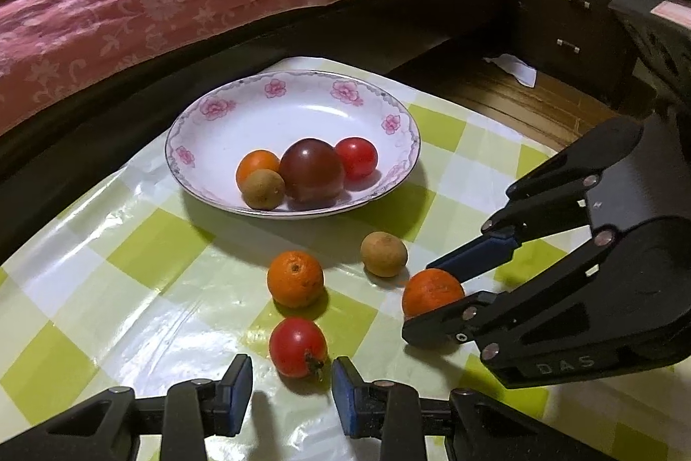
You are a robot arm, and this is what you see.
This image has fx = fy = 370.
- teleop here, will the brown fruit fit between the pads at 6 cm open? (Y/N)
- Y
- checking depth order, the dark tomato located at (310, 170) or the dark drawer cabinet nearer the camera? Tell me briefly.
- The nearer one is the dark tomato.
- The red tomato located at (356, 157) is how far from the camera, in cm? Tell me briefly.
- I'd estimate 23.3 cm.
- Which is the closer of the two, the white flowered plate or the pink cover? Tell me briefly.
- The pink cover is closest.
